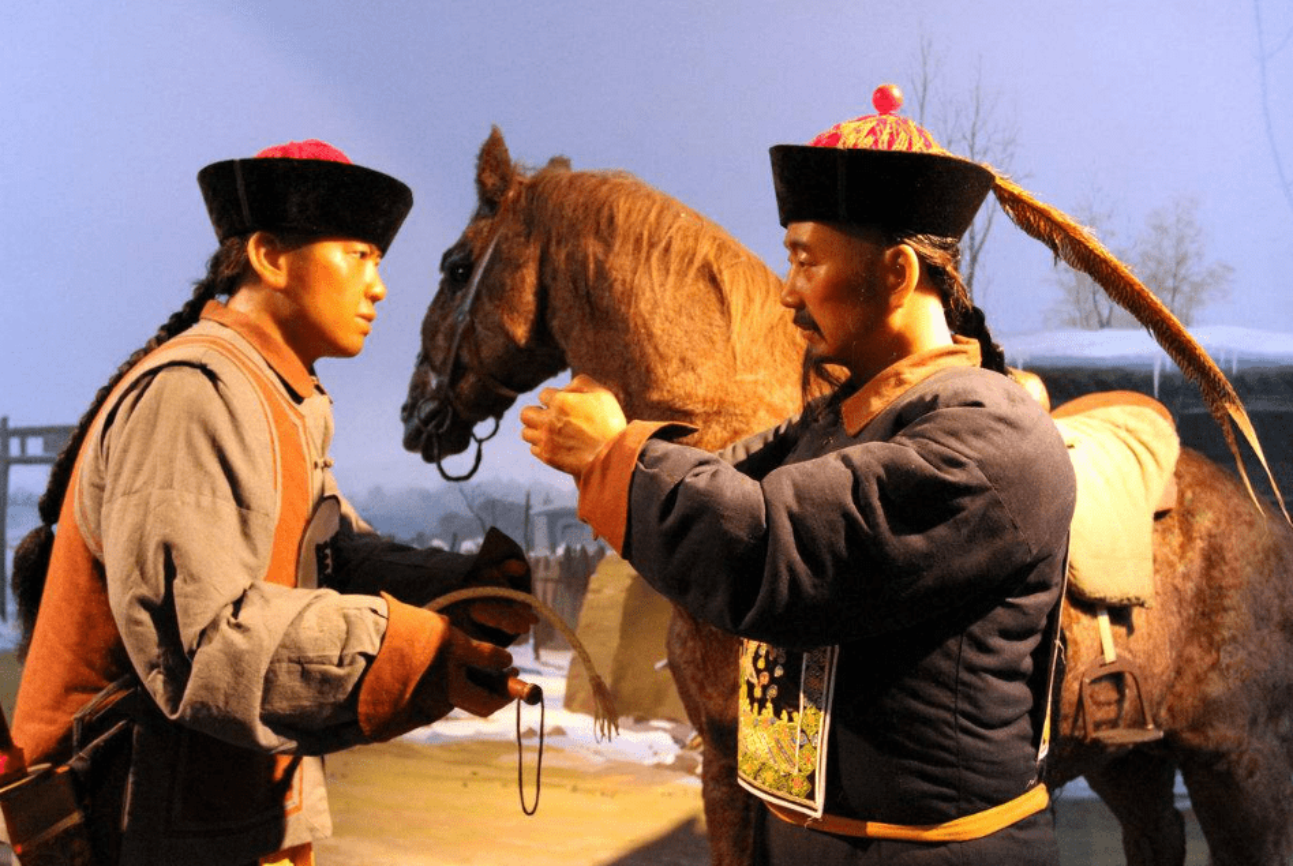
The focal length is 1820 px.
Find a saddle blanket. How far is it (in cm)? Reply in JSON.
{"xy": [1117, 493], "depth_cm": 337.2}
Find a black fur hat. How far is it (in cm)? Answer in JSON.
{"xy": [304, 195], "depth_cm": 238.6}
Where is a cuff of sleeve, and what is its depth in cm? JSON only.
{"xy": [401, 673], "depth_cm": 213.1}
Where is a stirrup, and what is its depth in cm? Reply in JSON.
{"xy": [1128, 681], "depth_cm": 342.3}
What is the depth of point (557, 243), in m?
3.39
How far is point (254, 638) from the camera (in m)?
2.09
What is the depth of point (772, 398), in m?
3.19
